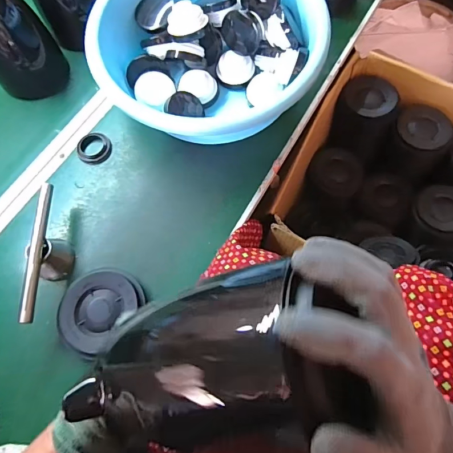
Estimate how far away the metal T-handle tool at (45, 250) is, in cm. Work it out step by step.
Opposite edges: (47, 182), (32, 323)
True span across the view ≈ 20.4 cm
Span in the image = √((47 − 32)² + (323 − 182)²) = 142 px
Focal length ≈ 380 px
Depth = focal length × true span / span in the image = 380 × 20.4 / 142 = 54.6 cm
